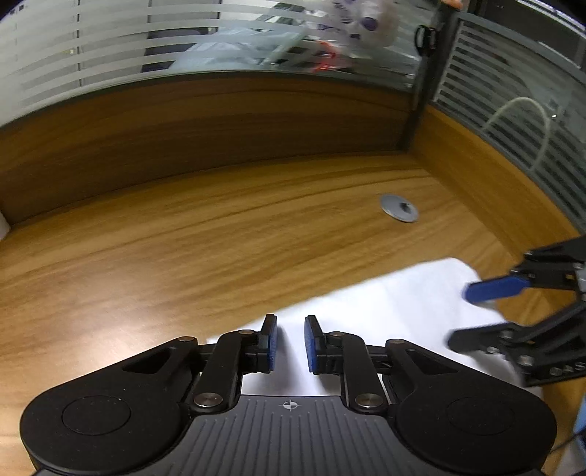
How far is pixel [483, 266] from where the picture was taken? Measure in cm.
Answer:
Around 29.3 centimetres
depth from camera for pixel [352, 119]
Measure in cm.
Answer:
Around 37.6 centimetres
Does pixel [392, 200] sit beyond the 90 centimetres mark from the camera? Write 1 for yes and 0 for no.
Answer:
0
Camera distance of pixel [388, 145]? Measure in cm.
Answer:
Around 45.0 centimetres
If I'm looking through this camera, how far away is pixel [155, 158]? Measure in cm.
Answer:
Around 28.4 centimetres
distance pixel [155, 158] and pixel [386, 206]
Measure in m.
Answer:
Around 0.291 metres
